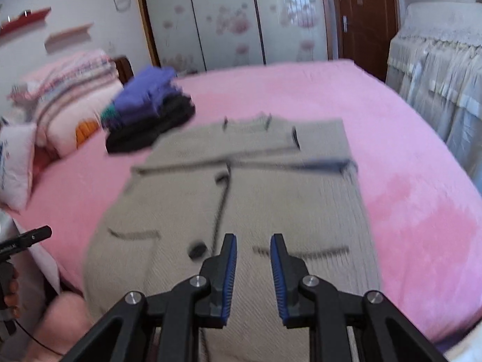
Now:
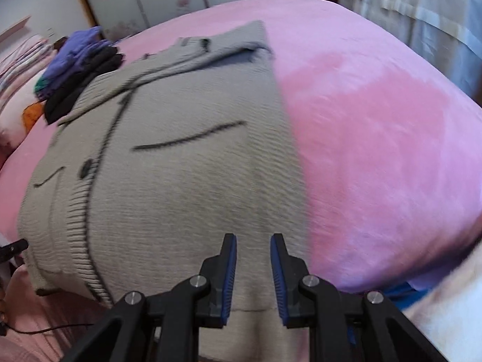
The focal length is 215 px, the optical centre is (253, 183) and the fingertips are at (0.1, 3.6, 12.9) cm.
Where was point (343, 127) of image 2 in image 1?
[407, 259]
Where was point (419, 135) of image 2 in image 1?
[451, 264]
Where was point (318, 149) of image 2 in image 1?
[391, 276]
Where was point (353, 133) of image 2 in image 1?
[412, 264]
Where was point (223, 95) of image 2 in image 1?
[326, 213]
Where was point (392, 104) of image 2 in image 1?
[439, 237]
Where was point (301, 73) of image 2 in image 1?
[382, 200]
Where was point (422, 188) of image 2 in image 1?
[444, 298]
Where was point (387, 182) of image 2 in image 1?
[425, 296]
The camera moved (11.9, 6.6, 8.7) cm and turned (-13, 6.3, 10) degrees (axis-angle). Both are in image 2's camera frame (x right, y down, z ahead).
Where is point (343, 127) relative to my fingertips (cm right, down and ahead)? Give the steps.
Same point in image 1: (407, 259)
Lens distortion: too large to triangulate
Depth by eye ≈ 18.9 cm
Right of the camera ≈ 8.6 cm
Down from the camera ≈ -5.3 cm
From the fingertips = (right, down, depth) − fingertips = (8.6, -5.3, 18.9) − (0.1, 3.6, 12.9) = (8.5, -8.9, 6.0) cm
Between the fingers? no
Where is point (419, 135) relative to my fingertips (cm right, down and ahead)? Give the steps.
Same point in image 1: (451, 264)
Lens distortion: too large to triangulate
Depth by eye ≈ 16.8 cm
Right of the camera ≈ 17.2 cm
Down from the camera ≈ -5.0 cm
From the fingertips = (right, down, depth) − fingertips = (17.2, -5.0, 16.8) − (0.1, 3.6, 12.9) = (17.1, -8.6, 3.9) cm
Between the fingers? no
